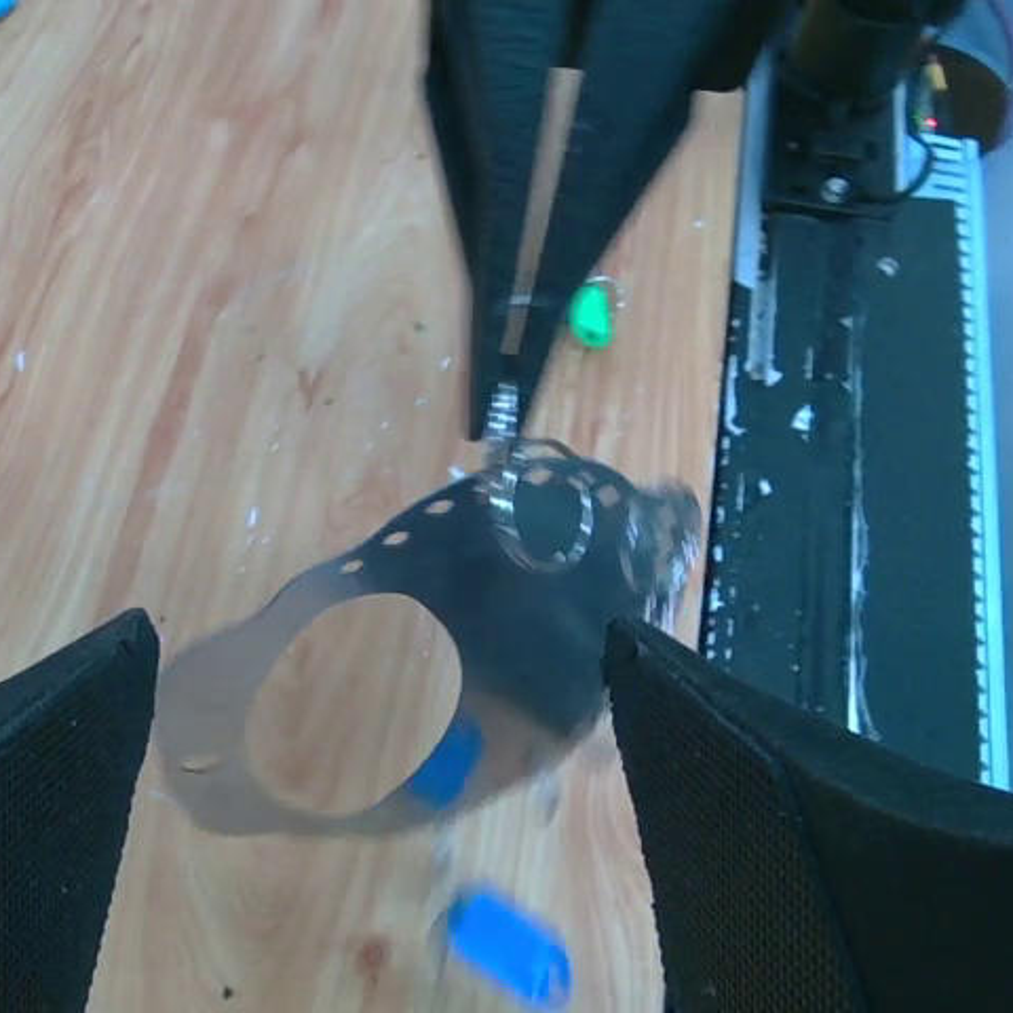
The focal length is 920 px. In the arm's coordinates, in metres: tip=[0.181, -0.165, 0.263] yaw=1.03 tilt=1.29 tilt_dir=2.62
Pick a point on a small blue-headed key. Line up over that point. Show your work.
Small blue-headed key: pixel (515, 950)
Going straight down, the gripper lands at: (402, 805)
Offset right in the picture: about 0.046 m
Offset up in the picture: about -0.055 m
Picture right, in the arm's axes = (cos(yaw), sin(yaw)) = (cos(1.03), sin(1.03)) = (0.515, 0.857)
Picture up, in the arm's axes = (-sin(yaw), cos(yaw)) = (-0.857, 0.515)
Move = offset right * picture right + offset up * picture up = 0.046 * (0.515, 0.857) + (-0.055) * (-0.857, 0.515) = (0.071, 0.011) m
New position = tip + move = (0.181, -0.165) + (0.071, 0.011) = (0.252, -0.154) m
Distance to move = sqrt(0.071^2 + 0.011^2) = 0.072 m
Lined up before the move (within 0.02 m)? 0.072 >= 0.02, so no
